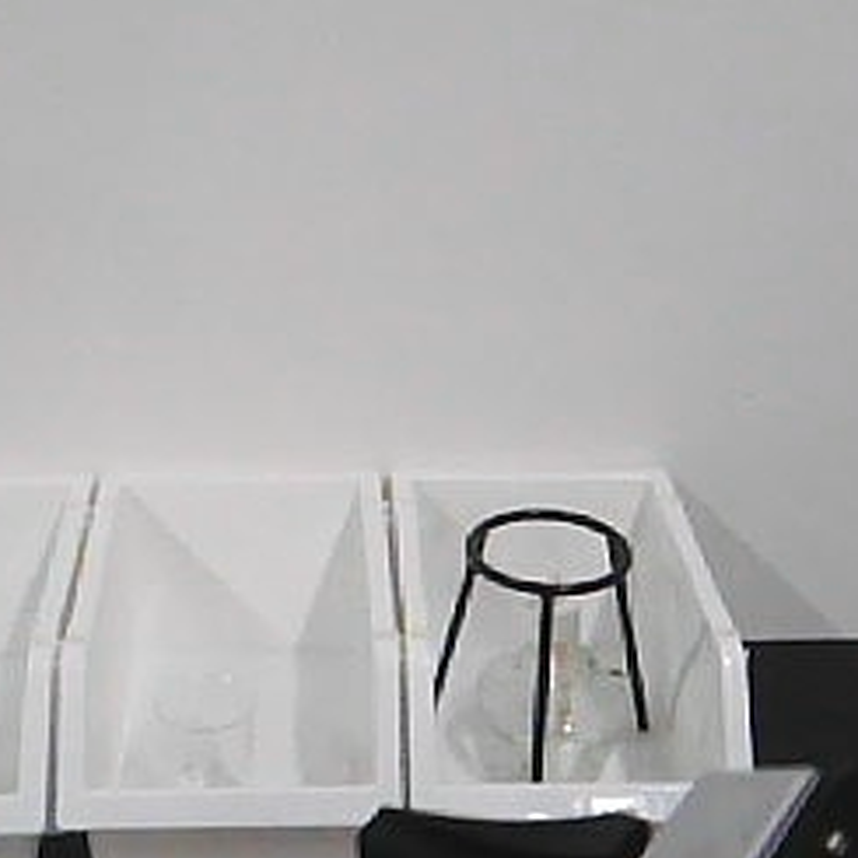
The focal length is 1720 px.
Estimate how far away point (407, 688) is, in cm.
78.2
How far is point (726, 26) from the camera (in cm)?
86.0
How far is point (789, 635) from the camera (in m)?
0.996
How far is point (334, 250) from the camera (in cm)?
90.1
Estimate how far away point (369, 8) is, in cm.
84.9
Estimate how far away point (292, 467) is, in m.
0.947
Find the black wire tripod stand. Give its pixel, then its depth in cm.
(551, 555), 95.7 cm
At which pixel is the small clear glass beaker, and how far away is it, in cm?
(215, 712), 92.0 cm
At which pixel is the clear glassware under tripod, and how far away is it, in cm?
(485, 716), 91.9 cm
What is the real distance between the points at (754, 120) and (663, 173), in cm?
5.2
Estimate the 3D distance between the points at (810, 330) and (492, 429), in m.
0.177
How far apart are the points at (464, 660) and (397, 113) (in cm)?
30.8
